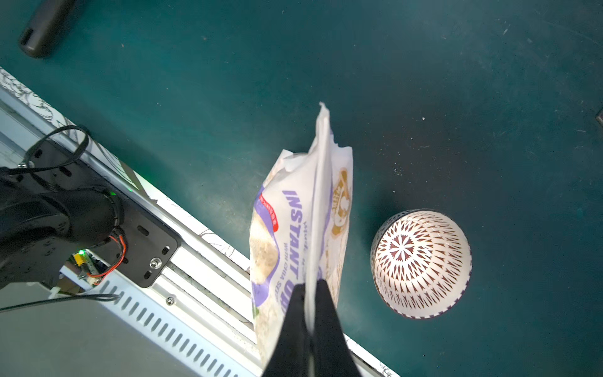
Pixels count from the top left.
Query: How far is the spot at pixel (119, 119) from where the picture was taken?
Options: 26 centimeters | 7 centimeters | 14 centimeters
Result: 26 centimeters
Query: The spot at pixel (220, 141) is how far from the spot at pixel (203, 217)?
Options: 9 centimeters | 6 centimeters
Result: 9 centimeters
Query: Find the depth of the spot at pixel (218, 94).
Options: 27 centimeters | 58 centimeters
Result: 27 centimeters
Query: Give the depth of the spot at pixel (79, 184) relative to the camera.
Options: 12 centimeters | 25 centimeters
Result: 25 centimeters
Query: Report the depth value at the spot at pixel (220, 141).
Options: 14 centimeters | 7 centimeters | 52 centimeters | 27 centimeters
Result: 27 centimeters
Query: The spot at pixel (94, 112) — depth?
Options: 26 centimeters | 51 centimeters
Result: 26 centimeters
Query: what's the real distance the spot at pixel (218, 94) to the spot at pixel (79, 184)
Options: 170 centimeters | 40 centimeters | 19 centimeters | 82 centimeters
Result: 19 centimeters
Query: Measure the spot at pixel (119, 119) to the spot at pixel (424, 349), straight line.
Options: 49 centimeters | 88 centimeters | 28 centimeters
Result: 49 centimeters
